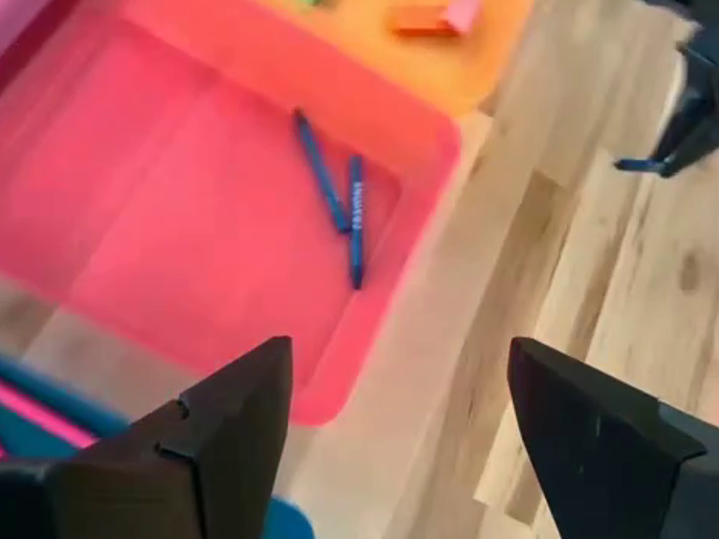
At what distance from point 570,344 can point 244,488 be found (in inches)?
12.47

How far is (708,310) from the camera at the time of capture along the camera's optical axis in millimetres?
379

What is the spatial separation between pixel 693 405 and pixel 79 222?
0.43m

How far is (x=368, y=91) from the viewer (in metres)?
0.29

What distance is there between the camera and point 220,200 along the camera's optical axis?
1.001ft

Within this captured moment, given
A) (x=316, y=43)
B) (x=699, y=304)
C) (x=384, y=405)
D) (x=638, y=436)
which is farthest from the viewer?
(x=699, y=304)

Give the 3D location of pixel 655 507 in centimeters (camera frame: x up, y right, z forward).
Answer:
(-3.0, 3.8, 6.2)

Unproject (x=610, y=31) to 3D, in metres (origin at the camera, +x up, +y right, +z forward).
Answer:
(0.202, 0.213, 0.419)

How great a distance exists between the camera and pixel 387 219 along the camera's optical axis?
1.081ft

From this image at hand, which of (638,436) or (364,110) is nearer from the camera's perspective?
(638,436)

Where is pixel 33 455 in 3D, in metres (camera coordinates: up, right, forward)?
(-0.094, -0.166, 0.252)

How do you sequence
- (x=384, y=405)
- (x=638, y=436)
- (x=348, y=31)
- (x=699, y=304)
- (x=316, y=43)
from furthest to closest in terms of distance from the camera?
(x=699, y=304), (x=348, y=31), (x=384, y=405), (x=316, y=43), (x=638, y=436)

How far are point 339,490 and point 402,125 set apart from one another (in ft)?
0.71

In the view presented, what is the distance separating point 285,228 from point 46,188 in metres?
0.14

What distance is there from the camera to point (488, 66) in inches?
14.89

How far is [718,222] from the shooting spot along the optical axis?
1.319ft

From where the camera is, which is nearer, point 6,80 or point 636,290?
point 6,80

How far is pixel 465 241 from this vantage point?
341mm

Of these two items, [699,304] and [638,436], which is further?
[699,304]

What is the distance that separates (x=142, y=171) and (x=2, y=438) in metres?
0.16

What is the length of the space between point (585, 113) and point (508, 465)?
0.900 feet

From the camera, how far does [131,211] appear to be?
0.29 meters

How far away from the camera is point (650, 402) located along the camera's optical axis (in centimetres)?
7.4
